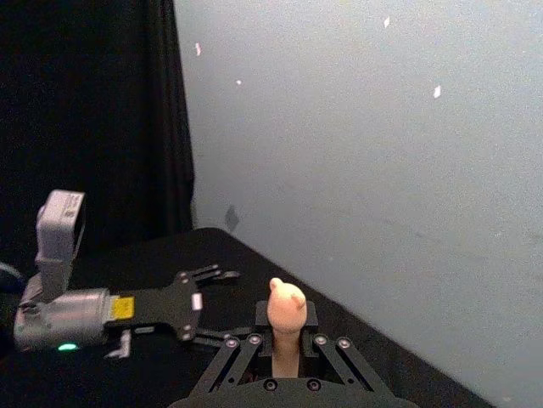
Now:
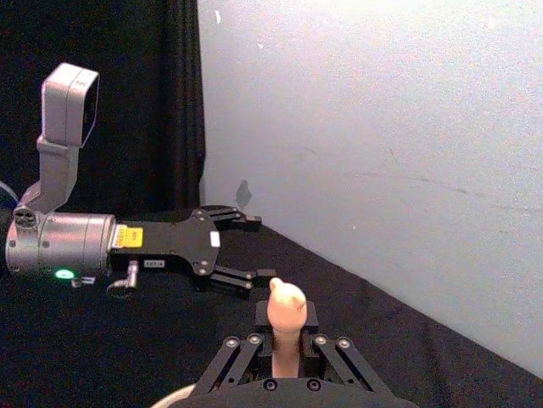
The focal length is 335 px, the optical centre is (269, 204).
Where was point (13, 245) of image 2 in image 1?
[21, 330]
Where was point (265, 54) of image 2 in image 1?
[242, 91]
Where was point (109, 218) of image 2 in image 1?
[103, 292]
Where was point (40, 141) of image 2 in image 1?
[38, 259]
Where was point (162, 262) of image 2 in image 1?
[151, 328]
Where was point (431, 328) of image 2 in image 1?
[397, 355]
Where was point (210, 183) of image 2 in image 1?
[201, 205]
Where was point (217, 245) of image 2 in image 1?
[199, 307]
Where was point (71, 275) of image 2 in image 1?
[73, 346]
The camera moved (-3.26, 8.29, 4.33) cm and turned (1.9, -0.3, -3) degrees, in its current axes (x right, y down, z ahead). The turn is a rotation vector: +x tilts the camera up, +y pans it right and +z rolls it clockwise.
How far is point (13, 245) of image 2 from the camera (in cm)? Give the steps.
In image 1: (21, 330)
Lens distortion: small
With the camera's turn undone = (21, 330) rotated by (-1.9, 0.3, 3) degrees = (14, 329)
Disparity in y = 329 - 245 = 84 px
Pixels from centre = 329 - 204 = 125 px
Depth = (focal length · move down - pixels from centre · move ahead) / disparity = (335 · 8.29 - 125 · 4.33) / 84 = (2777.15 - 541.25) / 84 = 2235.9 / 84 = 26.6 cm
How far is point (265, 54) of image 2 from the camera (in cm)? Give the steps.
In image 1: (242, 91)
Lens distortion: small
With the camera's turn undone = (242, 91) rotated by (-1.9, 0.3, 3) degrees = (250, 102)
Disparity in y = 102 - 54 = 48 px
Pixels from centre = 102 - 204 = -102 px
Depth = (focal length · move down - pixels from centre · move ahead) / disparity = (335 · 8.29 - (-102) · 4.33) / 48 = (2777.15 - (-441.66)) / 48 = 3218.81 / 48 = 67.1 cm
